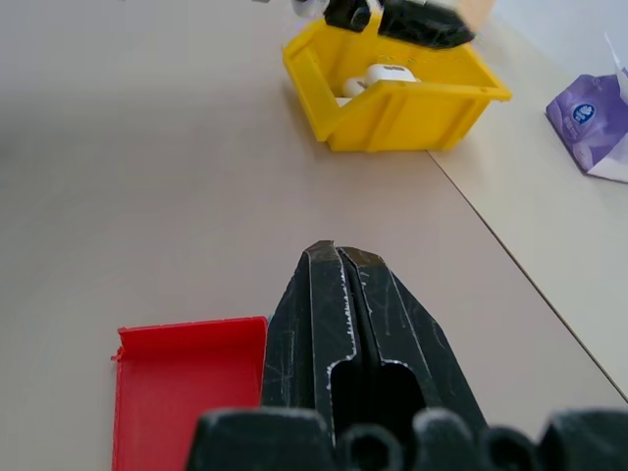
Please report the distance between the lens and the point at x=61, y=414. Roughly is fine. Approx. 0.17 meters
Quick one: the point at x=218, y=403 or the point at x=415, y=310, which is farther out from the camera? The point at x=218, y=403
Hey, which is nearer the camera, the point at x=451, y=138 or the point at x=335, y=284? The point at x=335, y=284
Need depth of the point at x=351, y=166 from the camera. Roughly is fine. Approx. 0.33 meters
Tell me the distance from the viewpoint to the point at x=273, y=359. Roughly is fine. Approx. 0.06 meters
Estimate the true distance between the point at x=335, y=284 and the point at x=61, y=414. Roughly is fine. Approx. 0.17 meters
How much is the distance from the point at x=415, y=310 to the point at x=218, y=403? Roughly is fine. Approx. 0.16 meters
